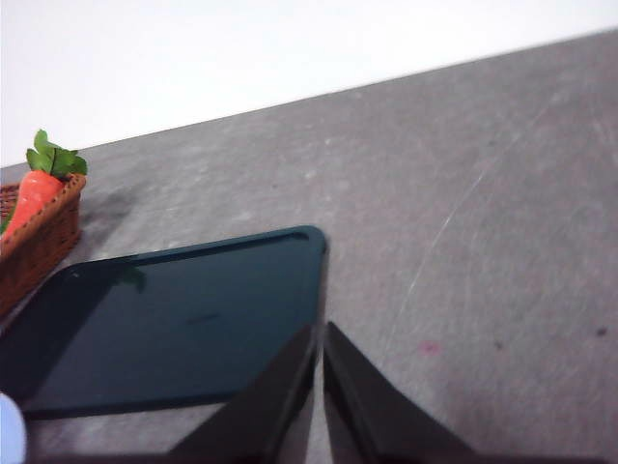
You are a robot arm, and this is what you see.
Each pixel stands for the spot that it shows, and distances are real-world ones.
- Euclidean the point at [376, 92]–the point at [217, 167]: 26.8cm
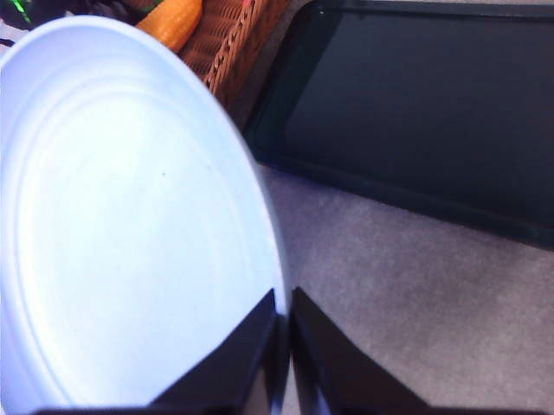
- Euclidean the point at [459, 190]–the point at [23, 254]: 26.3cm
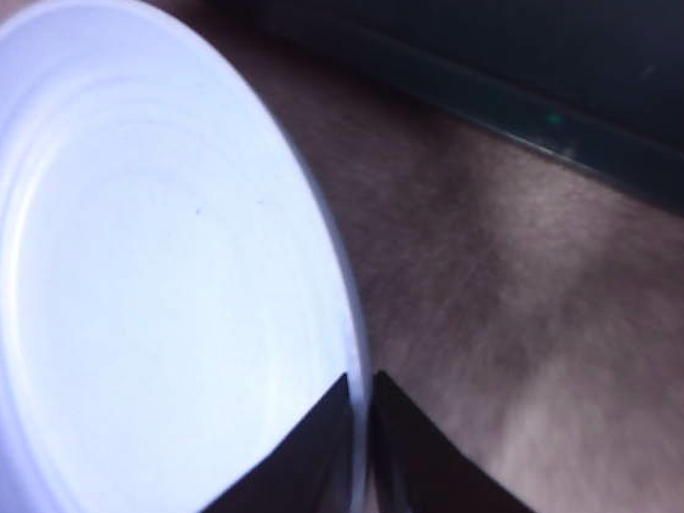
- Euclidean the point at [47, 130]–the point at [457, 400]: 16.3cm
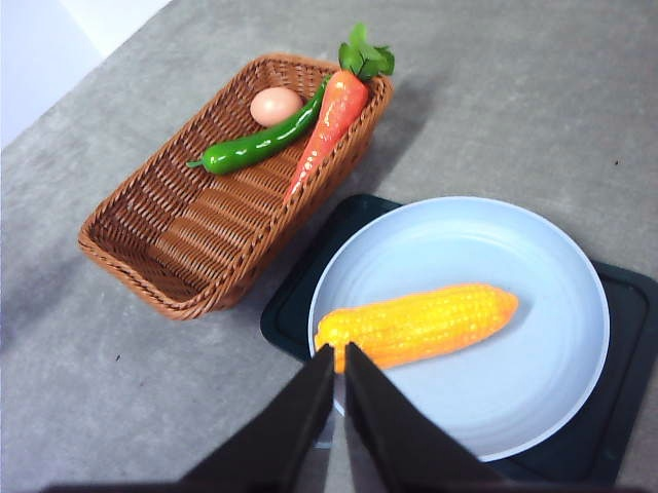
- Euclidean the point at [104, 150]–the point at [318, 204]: 36.8cm
